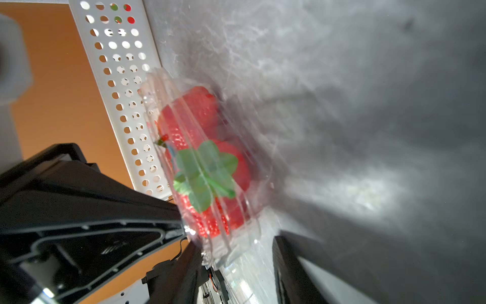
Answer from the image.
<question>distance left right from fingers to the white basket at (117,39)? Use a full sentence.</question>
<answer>The lateral shift required before the jaws line up with the white basket at (117,39) is 162 millimeters to the left.</answer>
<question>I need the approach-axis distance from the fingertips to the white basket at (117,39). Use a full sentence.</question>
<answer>In the pointing direction, the distance still to close between the jaws and the white basket at (117,39) is 196 millimeters.</answer>
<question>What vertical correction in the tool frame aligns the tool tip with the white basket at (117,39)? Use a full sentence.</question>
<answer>Viewed through the wrist-mounted camera, the white basket at (117,39) is displaced vertically from the gripper's boresight by 108 millimeters up.</answer>
